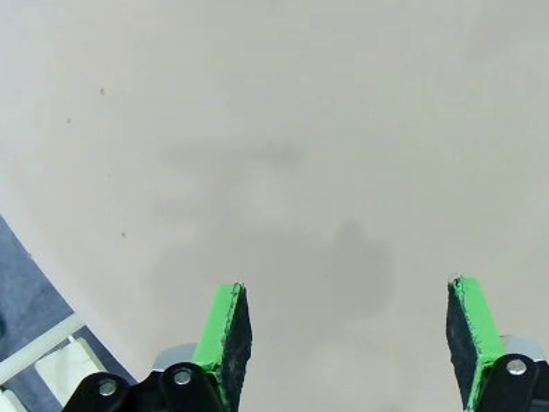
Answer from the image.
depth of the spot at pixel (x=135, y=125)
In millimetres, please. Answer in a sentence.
The spot at pixel (x=135, y=125) sits 311 millimetres from the camera.

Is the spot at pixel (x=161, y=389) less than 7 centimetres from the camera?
no

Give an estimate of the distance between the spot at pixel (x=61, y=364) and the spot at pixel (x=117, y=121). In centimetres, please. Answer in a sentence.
The distance of the spot at pixel (x=61, y=364) from the spot at pixel (x=117, y=121) is about 104 centimetres.

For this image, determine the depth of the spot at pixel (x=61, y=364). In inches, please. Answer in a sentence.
Seen from the camera, the spot at pixel (x=61, y=364) lies at a depth of 45 inches.

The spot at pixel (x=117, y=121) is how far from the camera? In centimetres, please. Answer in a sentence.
From the lens, the spot at pixel (x=117, y=121) is about 31 centimetres away.

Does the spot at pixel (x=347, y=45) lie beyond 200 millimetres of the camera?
yes

